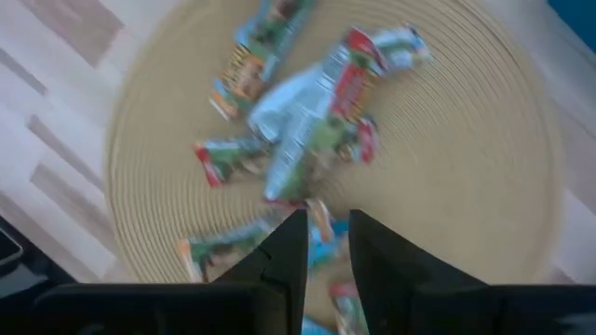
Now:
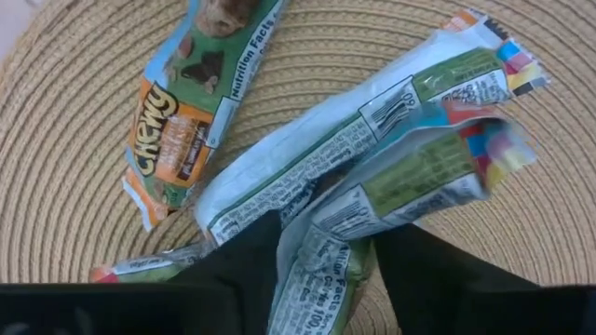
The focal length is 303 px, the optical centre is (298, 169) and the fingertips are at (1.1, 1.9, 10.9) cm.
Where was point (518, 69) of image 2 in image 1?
[417, 51]
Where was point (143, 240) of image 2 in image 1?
[224, 124]
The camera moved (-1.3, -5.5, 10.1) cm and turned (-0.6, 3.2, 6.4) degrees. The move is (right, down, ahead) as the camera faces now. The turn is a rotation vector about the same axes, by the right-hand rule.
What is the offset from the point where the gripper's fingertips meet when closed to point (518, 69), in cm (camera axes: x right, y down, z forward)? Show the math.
In image 1: (417, 51)
Lens distortion: small
Corrected for the turn = (417, 51) rotated by (0.6, -3.2, -6.4) degrees = (385, 38)
Shift in x = 385 - 518 = -133 px
Pixels from centre = 385 - 298 = 87 px
Depth = (focal length * move right - pixels from centre * move ahead) / shift = (303 * (-1.3) - 87 * 10.1) / (-133) = (-393.9 - 878.7) / (-133) = -1272.6 / (-133) = 9.6 cm
Right of the camera = (x - centre x) * depth / focal length = (518 - 298) * 9.6 / 303 = 7.0 cm
Down from the camera = (y - centre y) * depth / focal length = (69 - 169) * 9.6 / 303 = -3.2 cm
From the fingertips = (right, down, depth) - fingertips = (7.0, -3.2, 9.6) - (1.1, 1.9, 10.9) = (5.9, -5.1, -1.3) cm
Is that point where the fingertips would close? no
